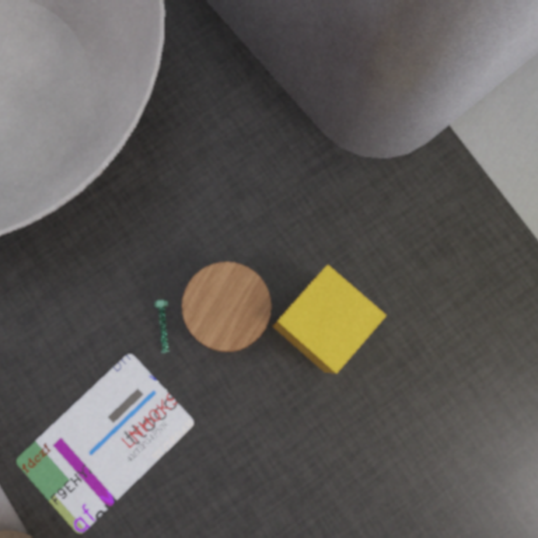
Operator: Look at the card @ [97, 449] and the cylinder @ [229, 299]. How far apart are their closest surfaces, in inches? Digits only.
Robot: 1.3
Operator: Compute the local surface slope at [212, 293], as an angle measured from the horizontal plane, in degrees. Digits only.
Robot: 0
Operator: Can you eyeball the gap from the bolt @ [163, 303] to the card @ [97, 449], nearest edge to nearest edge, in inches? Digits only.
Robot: 0.5
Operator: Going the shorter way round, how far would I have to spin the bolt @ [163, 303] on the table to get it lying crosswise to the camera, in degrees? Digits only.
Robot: 84
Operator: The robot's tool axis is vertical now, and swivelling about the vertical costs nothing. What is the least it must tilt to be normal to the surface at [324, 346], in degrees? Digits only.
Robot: 0
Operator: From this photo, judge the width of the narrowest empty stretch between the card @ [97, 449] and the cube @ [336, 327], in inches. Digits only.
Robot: 2.7
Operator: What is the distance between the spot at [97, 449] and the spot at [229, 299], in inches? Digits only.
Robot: 4.4
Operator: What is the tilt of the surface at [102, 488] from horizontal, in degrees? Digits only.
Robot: 0
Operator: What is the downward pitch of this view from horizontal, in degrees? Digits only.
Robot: 80
